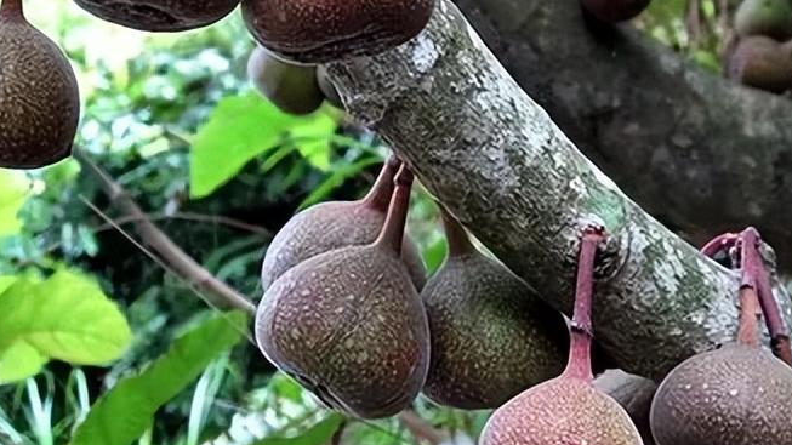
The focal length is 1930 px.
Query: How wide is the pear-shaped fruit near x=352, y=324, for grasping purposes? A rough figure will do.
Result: 4 cm
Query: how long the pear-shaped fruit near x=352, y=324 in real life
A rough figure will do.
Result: 6 cm
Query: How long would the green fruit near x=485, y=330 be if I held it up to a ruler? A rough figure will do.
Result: 5 cm
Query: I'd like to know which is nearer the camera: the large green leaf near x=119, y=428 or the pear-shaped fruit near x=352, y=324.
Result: the pear-shaped fruit
